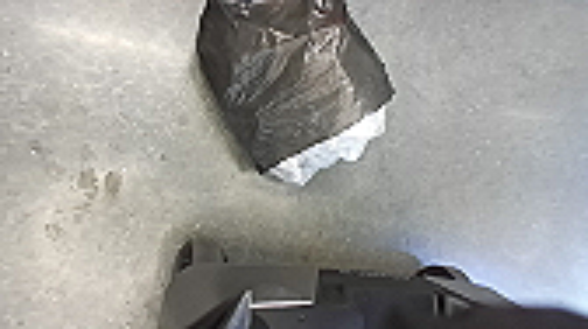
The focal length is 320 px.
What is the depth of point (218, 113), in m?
0.640
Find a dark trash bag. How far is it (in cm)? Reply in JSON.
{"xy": [292, 68], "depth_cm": 49.5}
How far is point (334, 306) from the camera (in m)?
0.432
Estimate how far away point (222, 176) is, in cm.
64.1
